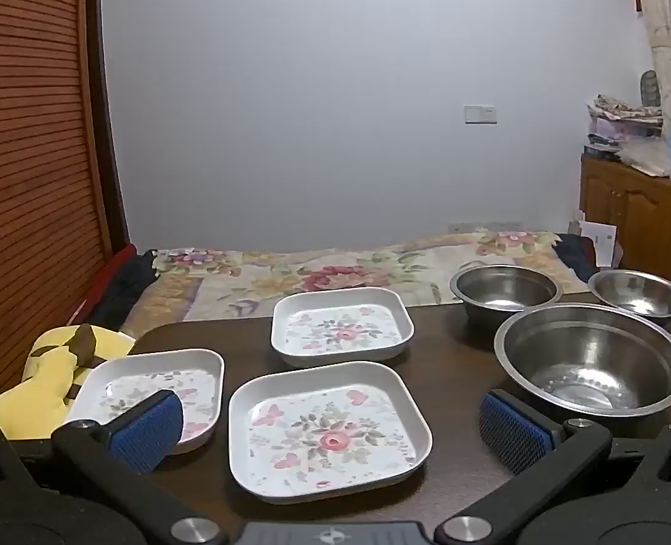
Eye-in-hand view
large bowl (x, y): column 590, row 359
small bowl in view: 1
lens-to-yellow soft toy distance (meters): 0.5
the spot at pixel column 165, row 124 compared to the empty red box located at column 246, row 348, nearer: no empty red box in this image
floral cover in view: 1
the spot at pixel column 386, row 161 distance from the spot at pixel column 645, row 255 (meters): 1.3
